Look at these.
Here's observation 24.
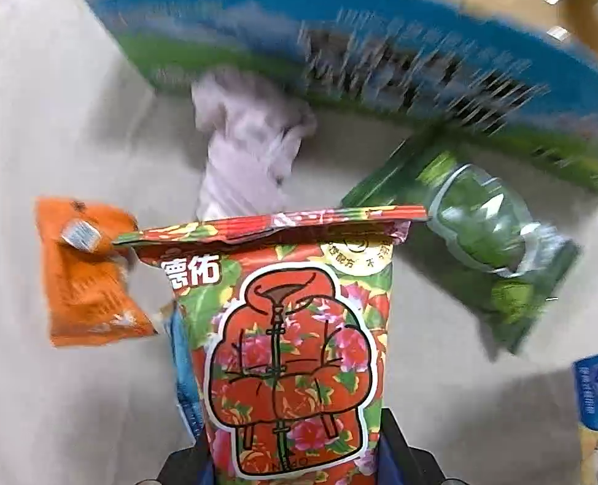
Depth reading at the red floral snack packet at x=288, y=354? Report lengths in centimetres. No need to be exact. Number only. 9
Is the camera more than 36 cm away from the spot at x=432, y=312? No
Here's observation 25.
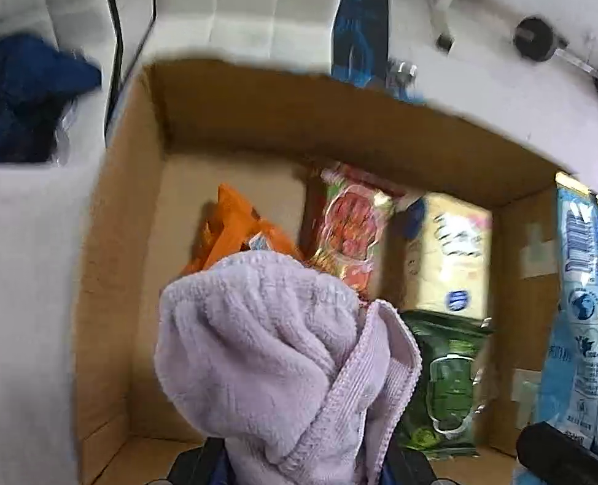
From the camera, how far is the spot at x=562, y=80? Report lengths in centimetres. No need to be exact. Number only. 166
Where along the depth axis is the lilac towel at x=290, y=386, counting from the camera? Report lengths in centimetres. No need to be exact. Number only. 8
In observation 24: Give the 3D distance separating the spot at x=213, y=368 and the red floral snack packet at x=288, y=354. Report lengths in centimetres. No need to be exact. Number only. 2
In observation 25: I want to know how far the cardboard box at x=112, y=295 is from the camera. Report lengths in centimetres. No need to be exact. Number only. 20
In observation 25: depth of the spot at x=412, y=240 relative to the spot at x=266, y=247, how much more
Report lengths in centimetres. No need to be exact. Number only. 5
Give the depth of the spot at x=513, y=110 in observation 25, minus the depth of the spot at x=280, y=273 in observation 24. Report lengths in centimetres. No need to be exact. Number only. 134
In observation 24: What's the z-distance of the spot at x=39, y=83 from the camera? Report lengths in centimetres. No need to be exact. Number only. 28
